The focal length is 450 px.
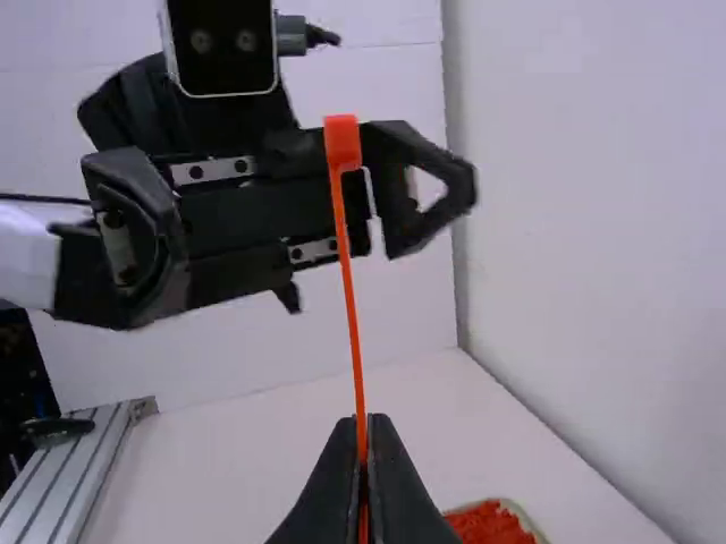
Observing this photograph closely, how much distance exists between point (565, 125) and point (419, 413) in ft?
1.621

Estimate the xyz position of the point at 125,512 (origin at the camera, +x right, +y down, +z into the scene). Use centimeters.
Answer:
(-32.5, 32.1, 59.9)

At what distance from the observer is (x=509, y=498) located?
562mm

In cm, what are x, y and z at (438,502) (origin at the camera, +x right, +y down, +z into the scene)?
(9.5, 28.9, 56.6)

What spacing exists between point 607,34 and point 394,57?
0.370m

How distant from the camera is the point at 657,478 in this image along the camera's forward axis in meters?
0.520

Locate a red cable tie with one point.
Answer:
(349,295)

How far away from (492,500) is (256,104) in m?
0.540

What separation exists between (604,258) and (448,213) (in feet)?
1.518

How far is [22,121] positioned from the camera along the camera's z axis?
0.650 meters

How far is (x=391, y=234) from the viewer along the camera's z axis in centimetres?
21.5

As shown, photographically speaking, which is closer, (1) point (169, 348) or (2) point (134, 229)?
(2) point (134, 229)

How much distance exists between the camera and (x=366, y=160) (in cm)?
21.5

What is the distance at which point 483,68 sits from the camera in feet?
2.392

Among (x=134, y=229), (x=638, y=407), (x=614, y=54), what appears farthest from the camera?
(x=638, y=407)

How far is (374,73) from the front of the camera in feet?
2.508

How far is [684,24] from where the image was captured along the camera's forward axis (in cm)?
40.8

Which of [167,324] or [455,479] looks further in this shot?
[167,324]
